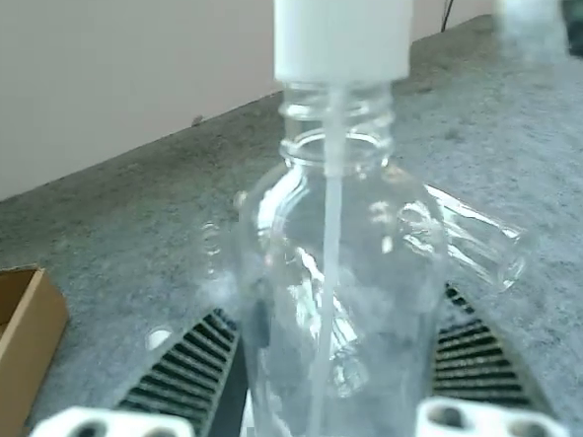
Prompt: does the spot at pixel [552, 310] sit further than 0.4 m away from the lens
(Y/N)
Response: N

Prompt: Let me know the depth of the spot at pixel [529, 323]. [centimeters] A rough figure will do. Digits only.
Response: 24

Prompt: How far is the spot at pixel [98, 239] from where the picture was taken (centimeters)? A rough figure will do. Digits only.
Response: 35

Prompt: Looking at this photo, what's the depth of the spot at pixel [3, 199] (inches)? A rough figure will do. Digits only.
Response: 16

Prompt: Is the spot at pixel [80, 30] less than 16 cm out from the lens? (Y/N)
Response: N

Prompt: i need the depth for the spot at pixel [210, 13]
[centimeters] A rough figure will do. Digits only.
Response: 44

